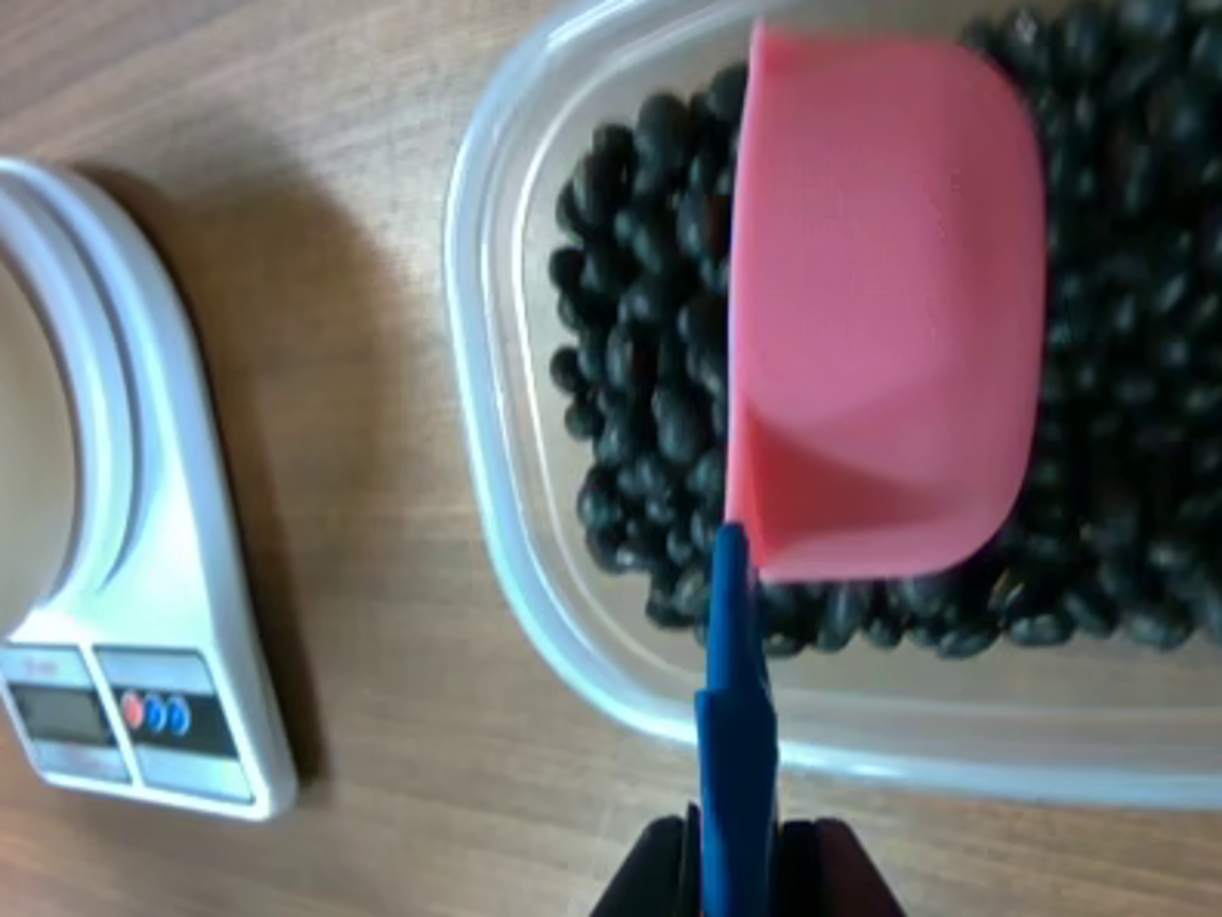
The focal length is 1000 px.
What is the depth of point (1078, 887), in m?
0.21
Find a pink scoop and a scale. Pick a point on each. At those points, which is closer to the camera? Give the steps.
Pink scoop: pixel (893, 196), depth ≈ 12.7 cm
Scale: pixel (137, 699), depth ≈ 33.5 cm
Depths: 12.7 < 33.5
Answer: pink scoop
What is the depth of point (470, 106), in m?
0.25
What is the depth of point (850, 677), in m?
0.22
